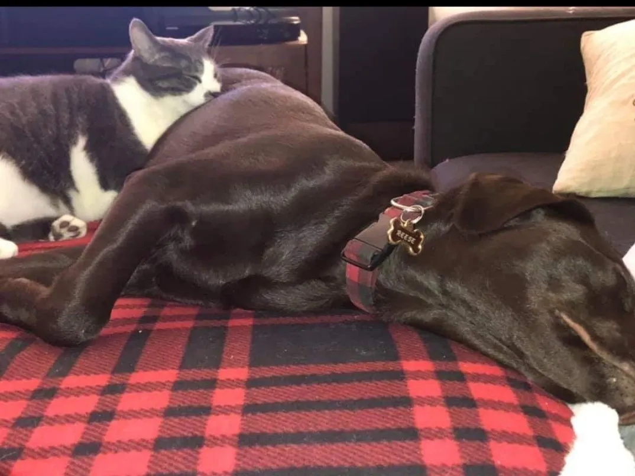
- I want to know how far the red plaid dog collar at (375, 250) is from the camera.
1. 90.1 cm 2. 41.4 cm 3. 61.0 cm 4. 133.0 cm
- 1
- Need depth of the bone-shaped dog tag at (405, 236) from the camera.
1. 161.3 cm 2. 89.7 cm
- 2
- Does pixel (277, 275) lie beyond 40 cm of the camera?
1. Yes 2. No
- 1
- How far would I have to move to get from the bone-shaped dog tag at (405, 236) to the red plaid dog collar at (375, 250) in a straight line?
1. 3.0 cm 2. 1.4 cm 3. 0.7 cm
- 1
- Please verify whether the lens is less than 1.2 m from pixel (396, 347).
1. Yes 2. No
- 1
